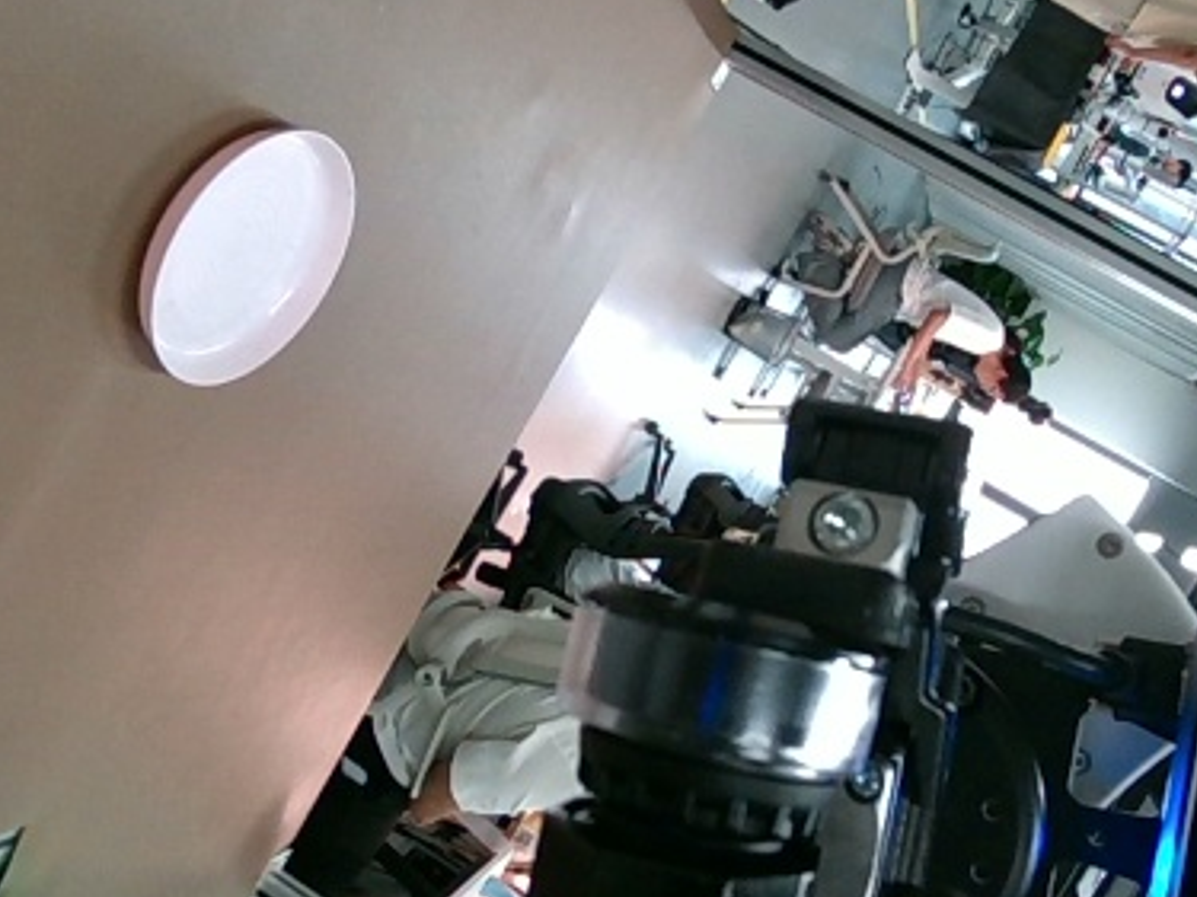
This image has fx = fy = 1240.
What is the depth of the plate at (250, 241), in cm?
80.3
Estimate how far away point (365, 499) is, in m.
1.214
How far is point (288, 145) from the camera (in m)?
0.785
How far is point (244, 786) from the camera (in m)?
1.305
